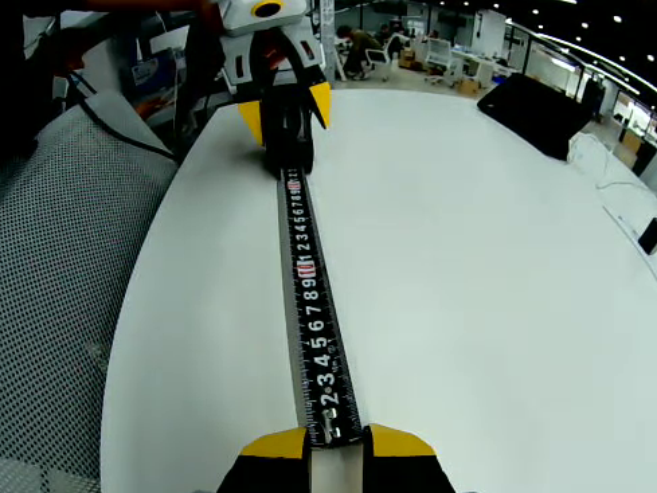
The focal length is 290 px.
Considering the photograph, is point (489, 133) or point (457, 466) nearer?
point (457, 466)

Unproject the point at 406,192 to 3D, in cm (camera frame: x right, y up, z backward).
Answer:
(7.0, 5.0, -24.9)

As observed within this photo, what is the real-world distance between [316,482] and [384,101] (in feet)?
1.729

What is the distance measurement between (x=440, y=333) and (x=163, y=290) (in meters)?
0.188

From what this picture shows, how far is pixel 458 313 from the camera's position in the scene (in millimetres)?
160

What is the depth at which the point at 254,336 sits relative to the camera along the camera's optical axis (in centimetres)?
15.4

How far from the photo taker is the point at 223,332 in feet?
0.511

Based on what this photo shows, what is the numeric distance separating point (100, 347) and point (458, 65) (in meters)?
4.067

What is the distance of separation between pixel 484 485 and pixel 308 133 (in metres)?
0.307

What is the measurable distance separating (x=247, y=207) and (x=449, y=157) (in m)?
0.230

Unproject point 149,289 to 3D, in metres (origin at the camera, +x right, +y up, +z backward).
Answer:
(-0.134, -0.027, -0.181)

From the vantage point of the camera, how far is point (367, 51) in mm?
2936

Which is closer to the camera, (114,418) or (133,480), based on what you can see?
(133,480)

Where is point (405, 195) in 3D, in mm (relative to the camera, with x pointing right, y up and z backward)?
(67, 47, -246)

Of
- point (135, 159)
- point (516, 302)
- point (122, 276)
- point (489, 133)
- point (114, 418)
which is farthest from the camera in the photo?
point (489, 133)

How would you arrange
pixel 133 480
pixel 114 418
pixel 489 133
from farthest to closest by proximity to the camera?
pixel 489 133
pixel 114 418
pixel 133 480

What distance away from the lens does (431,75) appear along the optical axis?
303.4cm

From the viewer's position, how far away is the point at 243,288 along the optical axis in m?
0.179

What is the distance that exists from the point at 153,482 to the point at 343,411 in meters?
0.113

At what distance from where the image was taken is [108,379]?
129 millimetres

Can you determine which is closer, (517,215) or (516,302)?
(516,302)

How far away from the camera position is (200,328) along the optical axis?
0.158 m

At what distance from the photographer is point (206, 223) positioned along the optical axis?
23.0 centimetres
